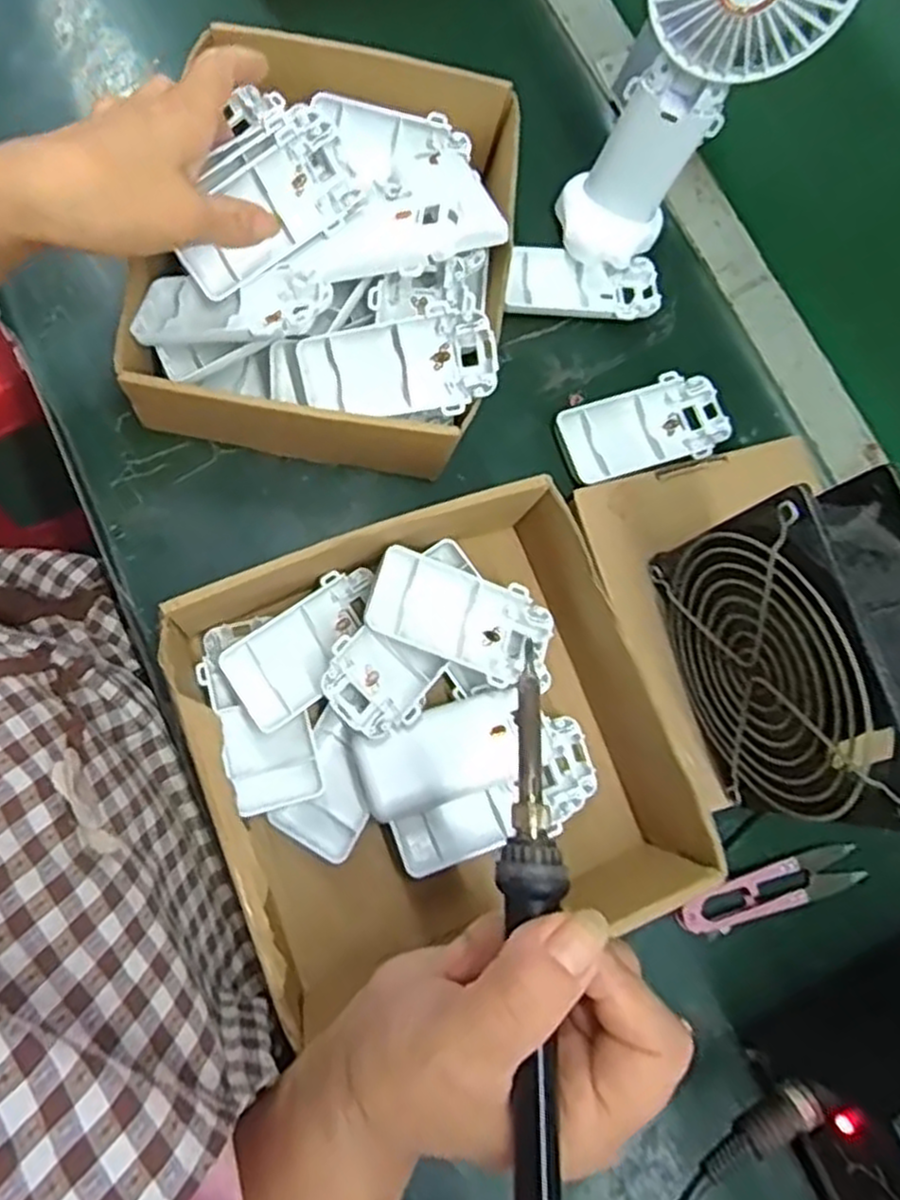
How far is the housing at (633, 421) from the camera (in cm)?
44.4
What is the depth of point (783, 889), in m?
0.38
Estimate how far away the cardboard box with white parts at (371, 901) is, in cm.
37.3
